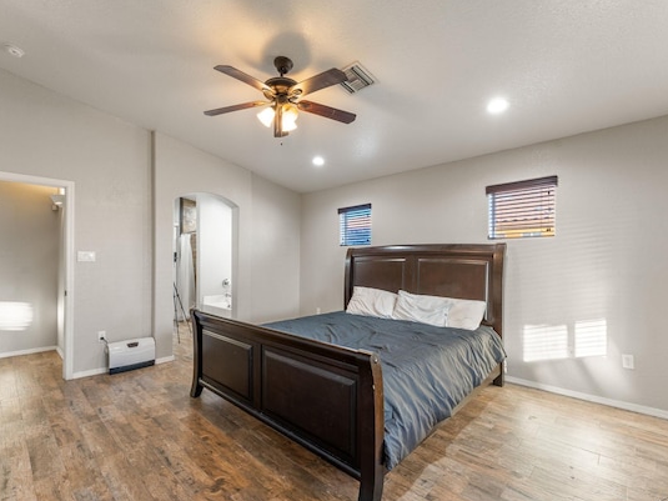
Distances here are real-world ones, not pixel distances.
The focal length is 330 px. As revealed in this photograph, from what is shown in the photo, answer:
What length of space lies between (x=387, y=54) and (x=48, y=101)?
146 inches

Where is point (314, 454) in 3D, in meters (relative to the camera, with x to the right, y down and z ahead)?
(-0.14, 1.31, 2.09)

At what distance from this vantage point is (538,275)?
363cm

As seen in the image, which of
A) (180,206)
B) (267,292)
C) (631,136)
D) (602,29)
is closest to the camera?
(602,29)

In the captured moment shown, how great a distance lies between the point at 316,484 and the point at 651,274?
3309 millimetres

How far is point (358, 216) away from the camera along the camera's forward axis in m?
5.31

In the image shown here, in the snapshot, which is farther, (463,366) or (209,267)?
(209,267)

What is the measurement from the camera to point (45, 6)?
2.35 m

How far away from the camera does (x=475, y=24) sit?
214cm

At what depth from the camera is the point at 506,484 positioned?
6.78 feet

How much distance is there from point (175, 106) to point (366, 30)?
2350 mm

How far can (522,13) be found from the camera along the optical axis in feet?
6.69

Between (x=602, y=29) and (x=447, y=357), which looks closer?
(x=602, y=29)

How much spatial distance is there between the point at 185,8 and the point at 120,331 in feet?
11.7

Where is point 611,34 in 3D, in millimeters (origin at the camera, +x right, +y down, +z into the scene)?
(1686, -1321, 2153)

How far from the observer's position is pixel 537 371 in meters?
3.62

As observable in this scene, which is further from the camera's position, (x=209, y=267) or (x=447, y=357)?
(x=209, y=267)

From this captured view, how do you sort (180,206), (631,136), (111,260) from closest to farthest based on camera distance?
(631,136), (111,260), (180,206)

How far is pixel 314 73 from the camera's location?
9.10 feet

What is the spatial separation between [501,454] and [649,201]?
2563 mm

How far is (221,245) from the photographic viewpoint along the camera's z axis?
668cm

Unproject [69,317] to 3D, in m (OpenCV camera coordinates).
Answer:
(-3.02, 0.77, 3.53)

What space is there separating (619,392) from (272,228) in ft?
15.6
